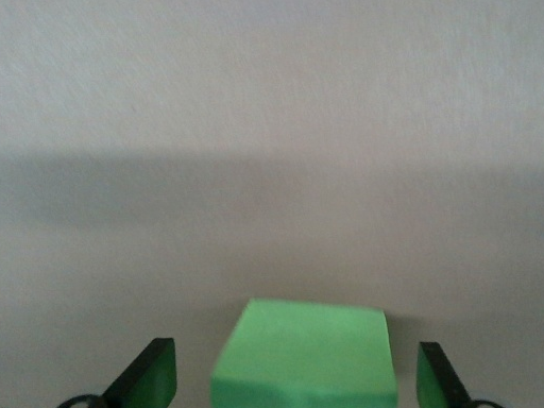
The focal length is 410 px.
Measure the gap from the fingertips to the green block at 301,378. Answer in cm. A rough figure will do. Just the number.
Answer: 4
